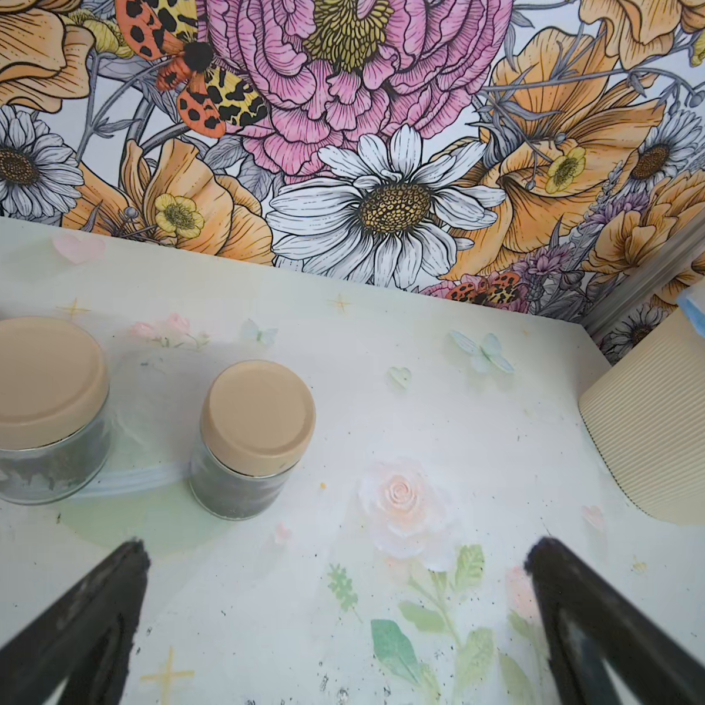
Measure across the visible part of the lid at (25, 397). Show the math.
Actual size ≈ 8.1 cm
Endpoints: (14, 318), (33, 447)
Size in the image = sqrt((33 - 14)^2 + (447 - 318)^2) = 130 px
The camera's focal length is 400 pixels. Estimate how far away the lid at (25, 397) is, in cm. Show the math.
Distance = focal length * actual size / size in the image = 400 * 8.1 / 130 = 24.9 cm
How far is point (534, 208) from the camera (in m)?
0.61
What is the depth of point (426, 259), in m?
0.63
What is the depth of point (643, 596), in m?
0.45
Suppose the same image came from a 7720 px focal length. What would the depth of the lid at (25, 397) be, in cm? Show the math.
Distance = focal length * actual size / size in the image = 7720 * 8.1 / 130 = 481.0 cm
